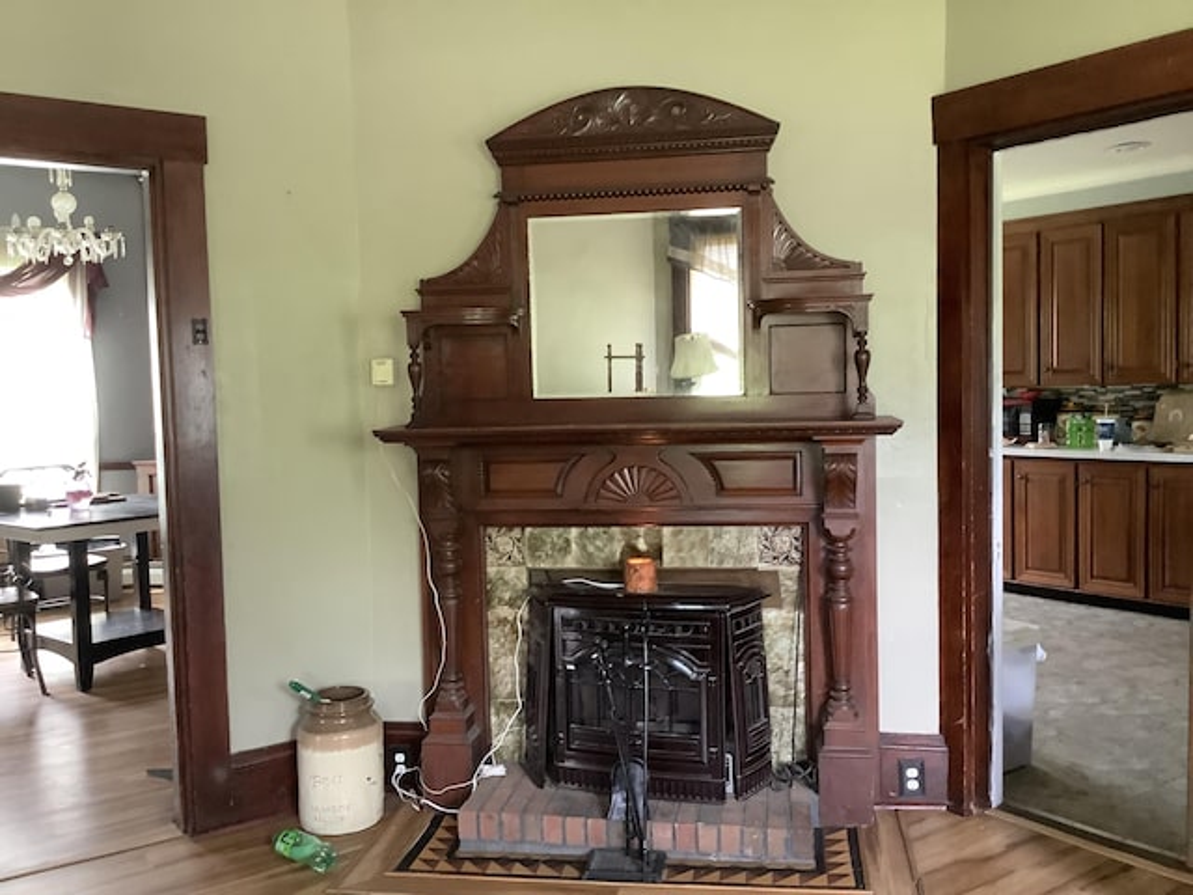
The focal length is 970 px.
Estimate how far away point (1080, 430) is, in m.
5.883
